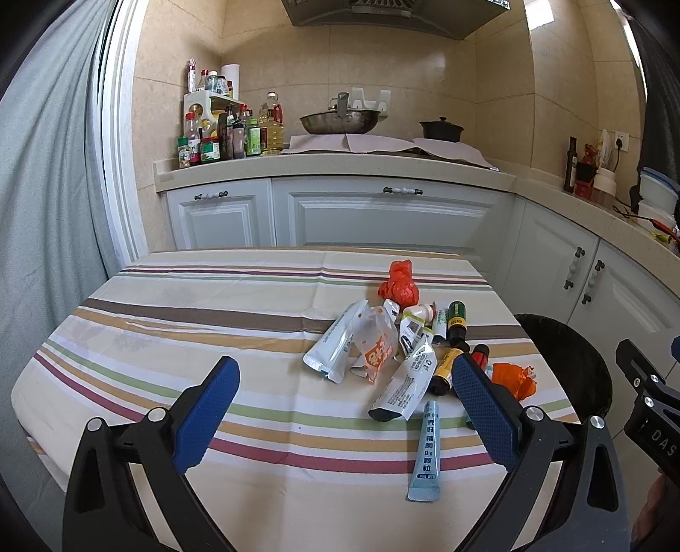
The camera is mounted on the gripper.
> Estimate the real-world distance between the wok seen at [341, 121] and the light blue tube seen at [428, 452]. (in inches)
36.9
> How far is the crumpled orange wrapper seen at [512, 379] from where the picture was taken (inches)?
7.2
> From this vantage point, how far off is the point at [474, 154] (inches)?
31.0
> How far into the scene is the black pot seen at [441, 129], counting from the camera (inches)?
34.1
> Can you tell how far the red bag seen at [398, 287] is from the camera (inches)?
12.9
